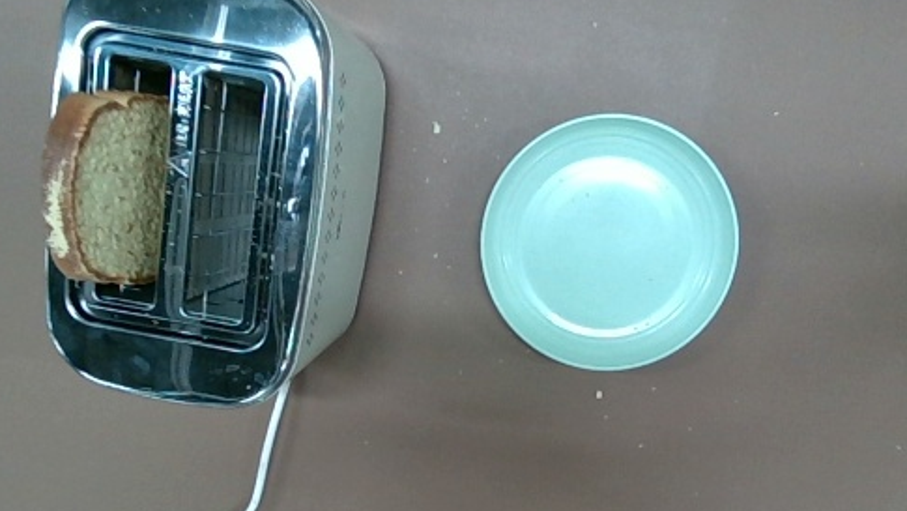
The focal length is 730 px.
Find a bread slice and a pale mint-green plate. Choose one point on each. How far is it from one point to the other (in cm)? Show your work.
Bread slice: at (107, 139), depth ≈ 37.3 cm
Pale mint-green plate: at (610, 218), depth ≈ 57.1 cm
Offset across the image ≈ 29.1 cm
Depth offset = 57.1 - 37.3 = 19.8 cm
Total distance = √(offset across the image² + depth offset²) = √(29.1² + 19.8²) = 35.2 cm
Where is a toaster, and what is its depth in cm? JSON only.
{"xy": [273, 92], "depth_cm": 39.0}
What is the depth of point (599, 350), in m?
0.58
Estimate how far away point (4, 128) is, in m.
0.58
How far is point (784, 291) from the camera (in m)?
0.59
